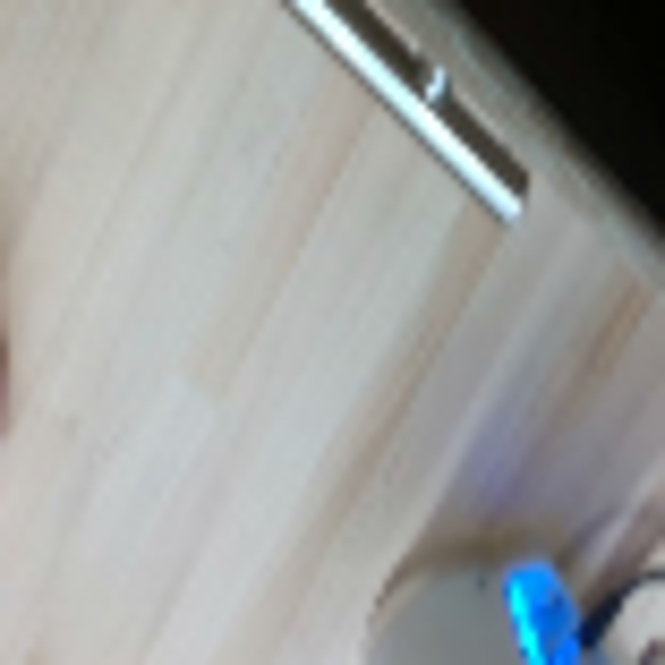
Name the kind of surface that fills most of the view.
a light, wood-grain surface
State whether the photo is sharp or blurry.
blurry
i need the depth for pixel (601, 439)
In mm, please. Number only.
673
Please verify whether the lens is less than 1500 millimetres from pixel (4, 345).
yes
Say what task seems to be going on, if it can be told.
No clear task can be made out from this view.
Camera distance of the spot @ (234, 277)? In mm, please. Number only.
622
